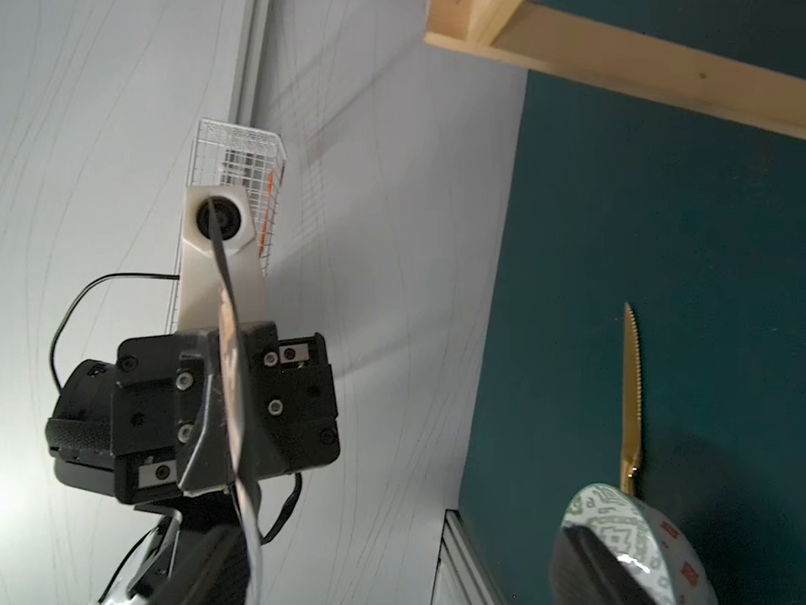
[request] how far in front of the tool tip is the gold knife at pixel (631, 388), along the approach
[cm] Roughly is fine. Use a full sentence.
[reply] The along-axis distance from the fingertips to the gold knife at pixel (631, 388) works out to 23 cm.
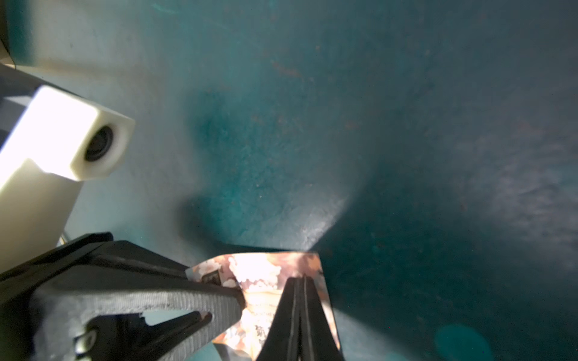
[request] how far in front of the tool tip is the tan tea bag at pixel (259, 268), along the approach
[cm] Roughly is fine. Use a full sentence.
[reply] The along-axis distance from the fingertips to the tan tea bag at pixel (259, 268) works out to 1 cm.
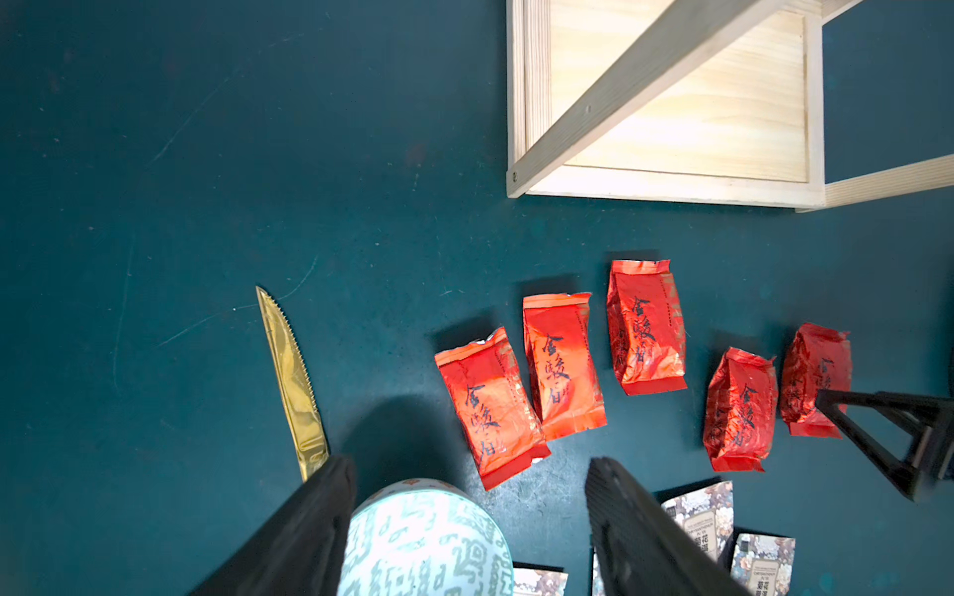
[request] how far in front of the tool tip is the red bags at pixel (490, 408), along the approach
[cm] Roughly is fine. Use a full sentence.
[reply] The along-axis distance from the fingertips to the red bags works out to 11 cm.
